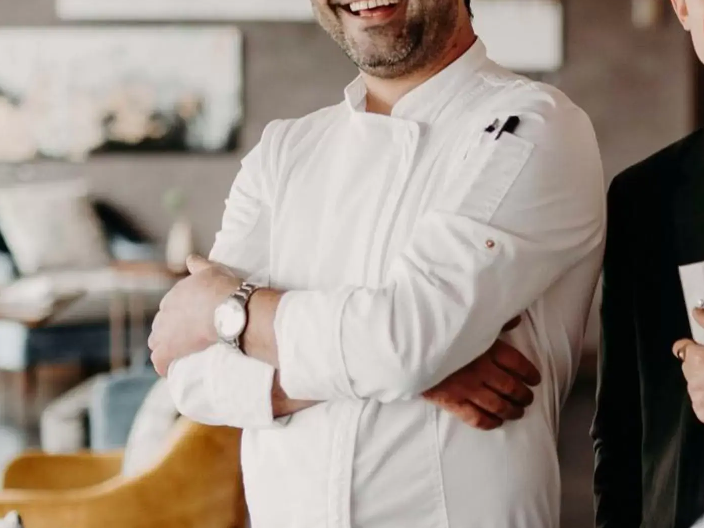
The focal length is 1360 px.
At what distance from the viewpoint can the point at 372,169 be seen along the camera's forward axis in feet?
5.39

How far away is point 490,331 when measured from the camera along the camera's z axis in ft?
4.93

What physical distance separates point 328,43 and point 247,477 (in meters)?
6.59

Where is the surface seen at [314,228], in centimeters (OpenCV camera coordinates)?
(-5, -4, 166)

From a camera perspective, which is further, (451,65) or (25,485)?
(25,485)

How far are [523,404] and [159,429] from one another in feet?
6.54

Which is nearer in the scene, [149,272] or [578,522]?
[578,522]

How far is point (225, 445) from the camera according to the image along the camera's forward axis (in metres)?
3.26

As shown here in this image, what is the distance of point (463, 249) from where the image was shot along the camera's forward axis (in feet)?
4.86

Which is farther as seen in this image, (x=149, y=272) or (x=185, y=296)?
(x=149, y=272)

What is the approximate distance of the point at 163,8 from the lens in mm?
7957

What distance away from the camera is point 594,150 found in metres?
1.59

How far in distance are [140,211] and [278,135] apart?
6441mm

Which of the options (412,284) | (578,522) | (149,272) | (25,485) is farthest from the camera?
(149,272)

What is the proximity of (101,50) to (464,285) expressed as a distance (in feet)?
22.4

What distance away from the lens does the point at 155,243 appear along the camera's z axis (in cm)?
811

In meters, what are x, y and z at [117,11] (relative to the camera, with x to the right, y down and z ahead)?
(-1.35, -1.46, 7.98)

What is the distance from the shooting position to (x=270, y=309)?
1.56 m

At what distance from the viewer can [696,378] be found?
1.38 meters

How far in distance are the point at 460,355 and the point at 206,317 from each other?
320mm

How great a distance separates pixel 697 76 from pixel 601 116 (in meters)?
0.71

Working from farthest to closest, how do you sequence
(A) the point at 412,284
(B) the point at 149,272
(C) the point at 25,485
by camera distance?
(B) the point at 149,272 → (C) the point at 25,485 → (A) the point at 412,284

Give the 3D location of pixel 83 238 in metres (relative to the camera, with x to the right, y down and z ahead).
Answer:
(-1.48, -0.14, 7.68)
